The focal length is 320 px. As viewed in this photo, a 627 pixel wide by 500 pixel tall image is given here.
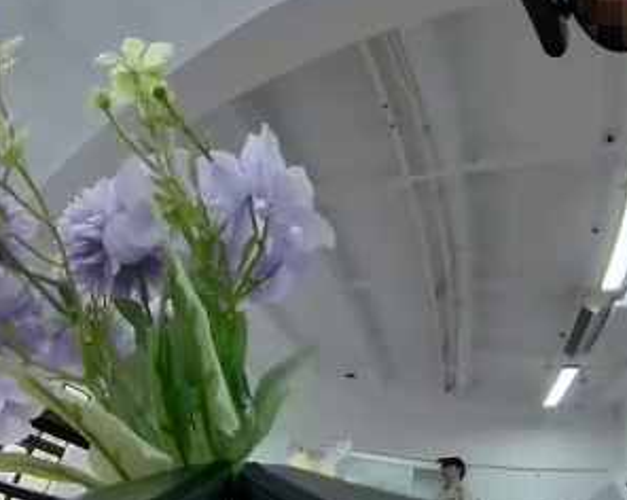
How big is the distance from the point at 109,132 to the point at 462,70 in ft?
7.26

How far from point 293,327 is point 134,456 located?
200.22 inches

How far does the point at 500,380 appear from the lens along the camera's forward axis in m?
4.97

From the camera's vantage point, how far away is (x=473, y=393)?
5476 mm

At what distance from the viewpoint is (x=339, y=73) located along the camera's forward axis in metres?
2.30

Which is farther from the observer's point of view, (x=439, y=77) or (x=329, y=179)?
(x=329, y=179)

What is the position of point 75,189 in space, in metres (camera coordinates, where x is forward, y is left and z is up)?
(1.576, 1.384, 0.424)

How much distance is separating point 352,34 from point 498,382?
580.1 cm

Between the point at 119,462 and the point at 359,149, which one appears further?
the point at 359,149

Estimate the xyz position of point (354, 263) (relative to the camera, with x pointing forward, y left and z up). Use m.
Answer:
(3.741, -0.472, -0.151)

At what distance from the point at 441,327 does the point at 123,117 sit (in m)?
4.18

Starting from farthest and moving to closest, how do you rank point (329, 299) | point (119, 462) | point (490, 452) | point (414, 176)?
point (490, 452) > point (329, 299) > point (414, 176) > point (119, 462)

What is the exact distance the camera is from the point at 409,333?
14.835 feet

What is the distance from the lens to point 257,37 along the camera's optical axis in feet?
3.25

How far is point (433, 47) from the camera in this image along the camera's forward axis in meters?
2.02

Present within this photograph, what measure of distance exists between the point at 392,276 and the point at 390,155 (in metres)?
1.53

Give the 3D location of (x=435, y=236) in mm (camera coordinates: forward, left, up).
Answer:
(3122, -1154, 146)

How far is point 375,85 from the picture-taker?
7.320ft

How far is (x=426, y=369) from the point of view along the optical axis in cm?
520.9

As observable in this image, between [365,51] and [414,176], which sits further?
[414,176]

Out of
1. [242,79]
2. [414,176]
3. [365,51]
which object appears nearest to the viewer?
[242,79]

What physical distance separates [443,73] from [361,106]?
0.64 meters

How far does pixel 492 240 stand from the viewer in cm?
310.5
